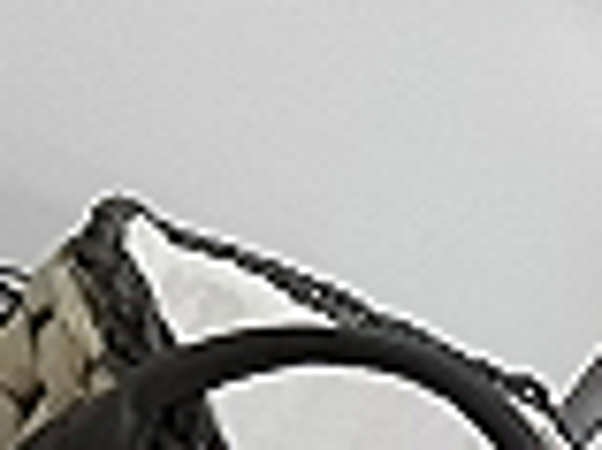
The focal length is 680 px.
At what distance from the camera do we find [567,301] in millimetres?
1394

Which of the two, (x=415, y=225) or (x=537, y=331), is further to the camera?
(x=537, y=331)

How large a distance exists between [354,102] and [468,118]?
0.202 metres

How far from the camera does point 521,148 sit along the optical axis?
3.279 feet

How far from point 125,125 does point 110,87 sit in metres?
0.041

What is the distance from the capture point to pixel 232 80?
68.7 centimetres

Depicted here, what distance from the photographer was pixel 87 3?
0.575 m

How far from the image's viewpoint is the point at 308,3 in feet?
2.229

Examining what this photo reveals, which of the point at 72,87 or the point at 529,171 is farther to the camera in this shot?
the point at 529,171

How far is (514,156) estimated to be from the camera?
3.278 ft

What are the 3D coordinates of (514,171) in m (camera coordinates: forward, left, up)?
(1.018, -0.329, 0.082)

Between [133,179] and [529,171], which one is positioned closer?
[133,179]

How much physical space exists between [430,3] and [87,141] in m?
0.388

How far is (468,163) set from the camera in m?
0.949

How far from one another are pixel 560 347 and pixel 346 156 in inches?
37.65

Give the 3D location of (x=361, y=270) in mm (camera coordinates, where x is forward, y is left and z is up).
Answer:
(948, -87, -63)

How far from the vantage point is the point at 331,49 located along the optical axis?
721 mm
